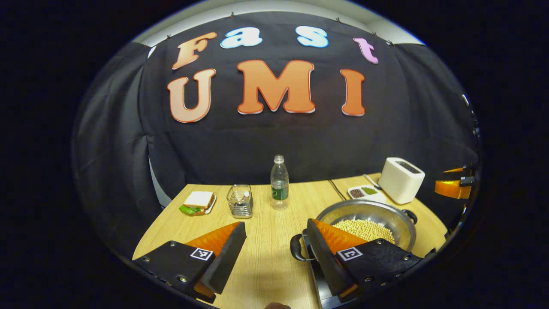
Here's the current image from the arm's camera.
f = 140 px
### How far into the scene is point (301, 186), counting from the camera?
around 0.579 m

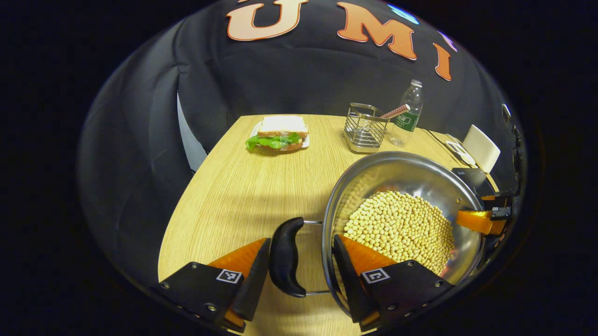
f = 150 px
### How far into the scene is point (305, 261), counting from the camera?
around 0.141 m

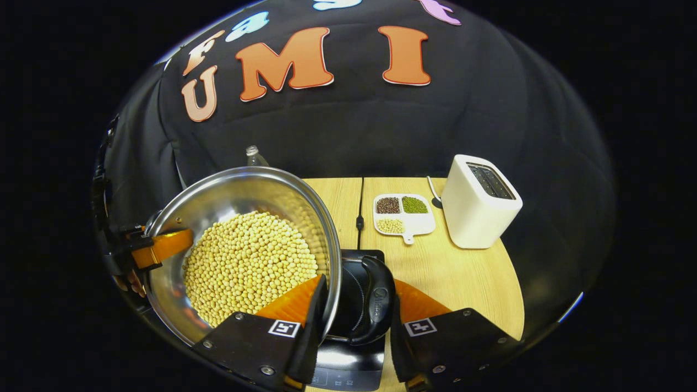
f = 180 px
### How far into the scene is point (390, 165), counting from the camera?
around 0.665 m

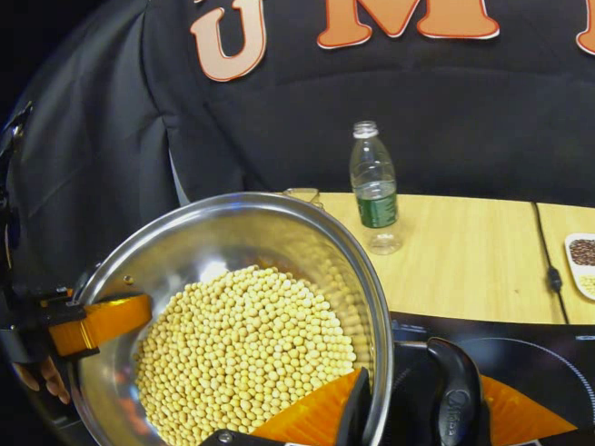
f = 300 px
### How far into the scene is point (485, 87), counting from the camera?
around 0.429 m

